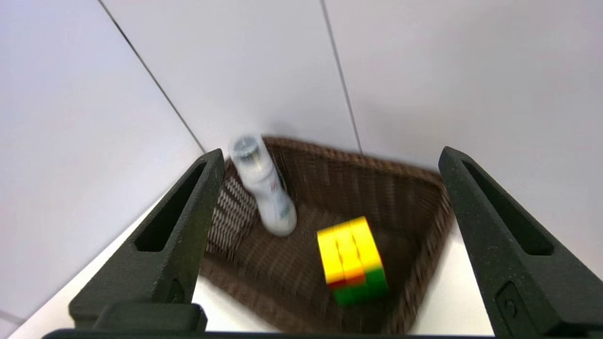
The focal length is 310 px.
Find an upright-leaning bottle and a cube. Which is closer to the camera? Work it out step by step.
Upright-leaning bottle: at (265, 188), depth ≈ 36.3 cm
Cube: at (353, 259), depth ≈ 29.5 cm
Compare the depths: 29.5 < 36.3
Closer to the camera: cube
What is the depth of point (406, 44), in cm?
24.1
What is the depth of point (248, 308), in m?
0.27
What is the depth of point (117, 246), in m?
0.53
